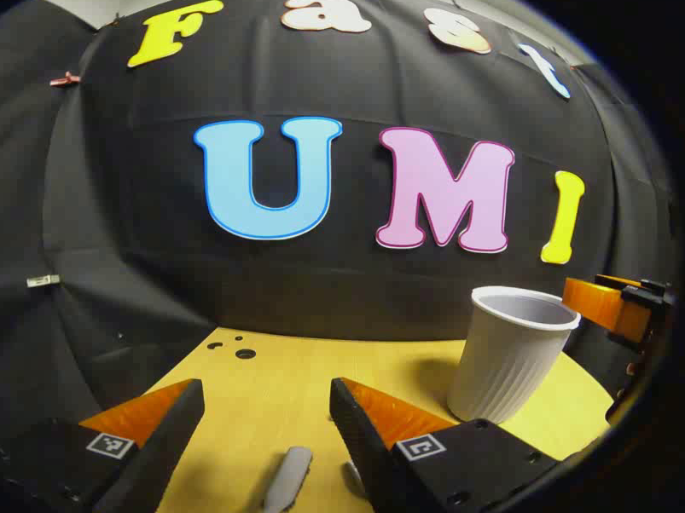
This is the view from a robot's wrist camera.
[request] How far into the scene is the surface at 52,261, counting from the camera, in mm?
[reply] 364
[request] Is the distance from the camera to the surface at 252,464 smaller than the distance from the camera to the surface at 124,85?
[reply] Yes.
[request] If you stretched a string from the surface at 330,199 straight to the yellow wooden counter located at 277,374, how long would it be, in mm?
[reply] 457
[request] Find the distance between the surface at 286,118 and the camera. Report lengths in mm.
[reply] 517
